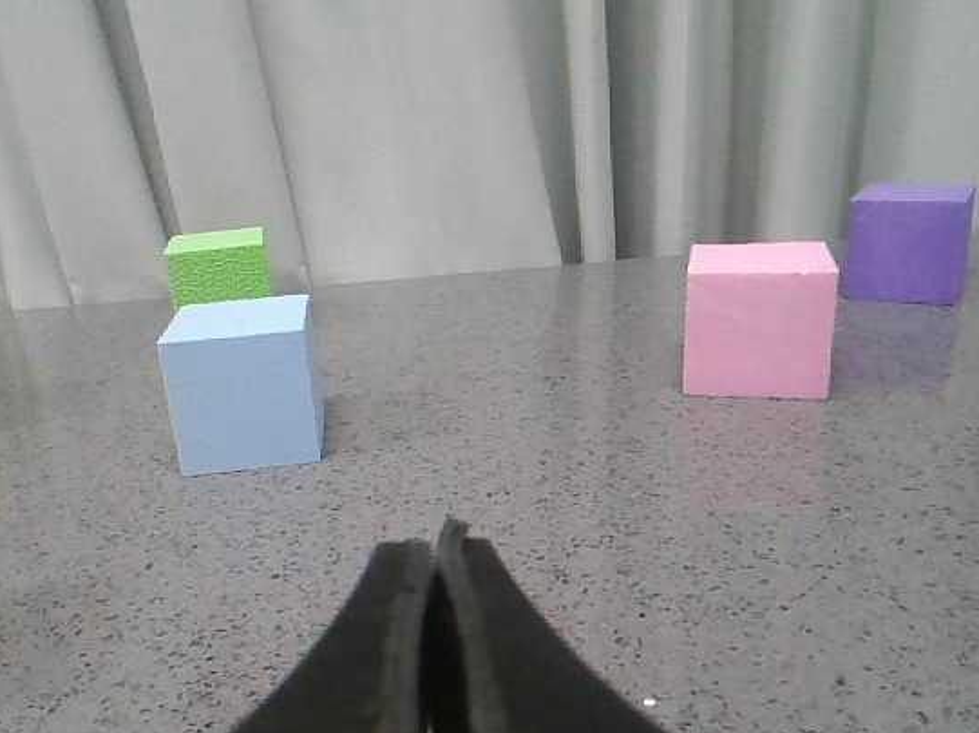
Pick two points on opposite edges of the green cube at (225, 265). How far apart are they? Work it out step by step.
True span ≈ 5.9 cm
Edges: (169, 273), (266, 260)
Apparent span = √((266 − 169)² + (273 − 260)²) = 98 px
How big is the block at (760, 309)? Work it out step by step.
True span ≈ 7.5 cm
Edges: (757, 395), (763, 243)
Apparent span = √((763 − 757)² + (395 − 243)²) = 152 px
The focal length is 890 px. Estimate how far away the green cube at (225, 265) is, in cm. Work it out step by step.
Depth = focal length × true span / apparent span = 890 × 5.9 / 98 = 53.6 cm
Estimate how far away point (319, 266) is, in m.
0.696
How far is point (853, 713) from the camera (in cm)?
22.3
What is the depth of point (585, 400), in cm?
42.6
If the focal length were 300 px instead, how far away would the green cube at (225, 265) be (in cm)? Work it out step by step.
Depth = focal length × true span / apparent span = 300 × 5.9 / 98 = 18.1 cm
